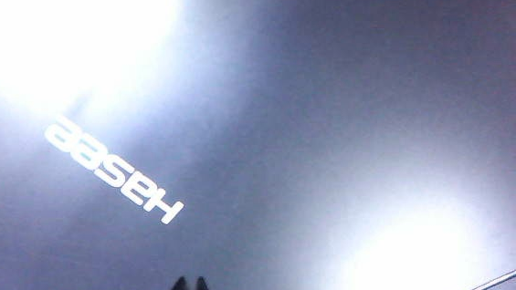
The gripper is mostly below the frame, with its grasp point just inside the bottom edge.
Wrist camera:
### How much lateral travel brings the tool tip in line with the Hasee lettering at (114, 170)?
Left by 1 inch

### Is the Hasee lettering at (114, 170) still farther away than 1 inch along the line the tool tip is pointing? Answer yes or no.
Yes

